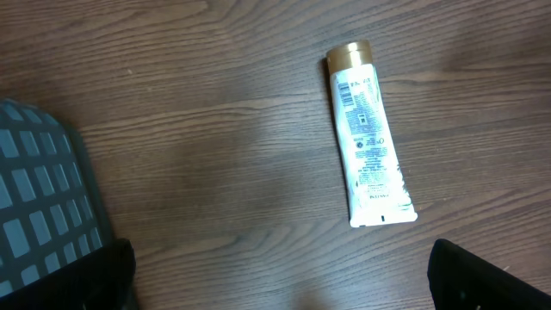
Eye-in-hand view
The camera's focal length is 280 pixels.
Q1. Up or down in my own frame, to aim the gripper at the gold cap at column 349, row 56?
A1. up

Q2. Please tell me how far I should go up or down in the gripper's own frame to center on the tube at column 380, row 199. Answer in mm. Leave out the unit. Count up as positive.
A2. -113

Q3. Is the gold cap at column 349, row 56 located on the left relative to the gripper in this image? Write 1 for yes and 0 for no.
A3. 0

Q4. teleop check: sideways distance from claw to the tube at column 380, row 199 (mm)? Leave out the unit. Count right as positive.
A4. +118

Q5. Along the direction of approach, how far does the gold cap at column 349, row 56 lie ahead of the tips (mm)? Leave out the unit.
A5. 239

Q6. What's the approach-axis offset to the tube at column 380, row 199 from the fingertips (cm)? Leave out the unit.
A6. 19.4

